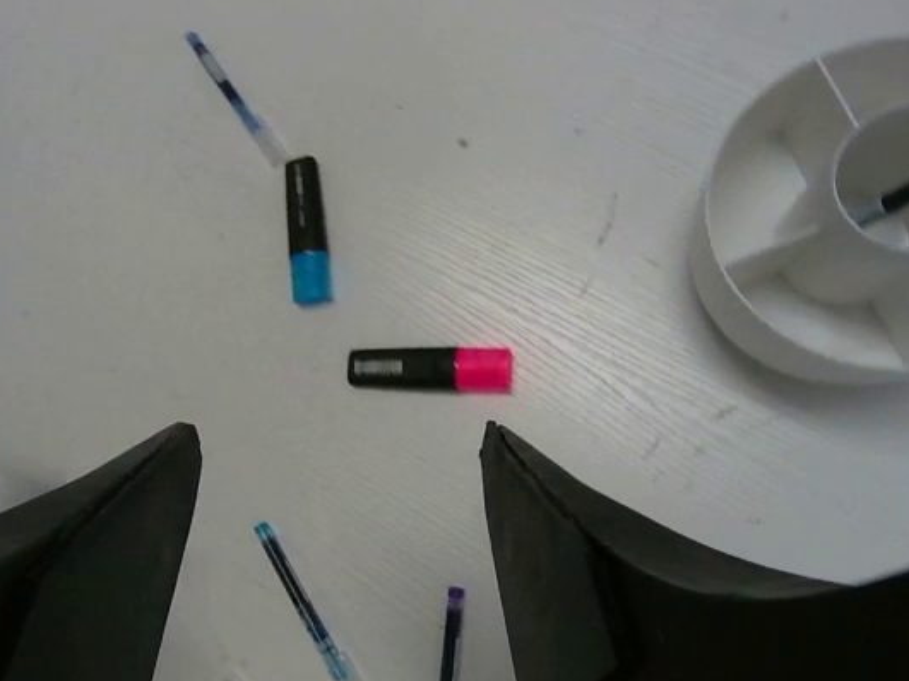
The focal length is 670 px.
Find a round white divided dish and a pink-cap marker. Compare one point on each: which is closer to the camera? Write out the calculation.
Round white divided dish: pixel (807, 288), depth ≈ 34.0 cm
Pink-cap marker: pixel (399, 368), depth ≈ 42.6 cm
Comparison: 34.0 < 42.6
Answer: round white divided dish
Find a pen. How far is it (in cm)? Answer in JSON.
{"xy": [343, 673], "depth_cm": 42.3}
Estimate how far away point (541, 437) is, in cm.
40.6
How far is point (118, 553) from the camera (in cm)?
10.2
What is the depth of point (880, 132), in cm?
27.8
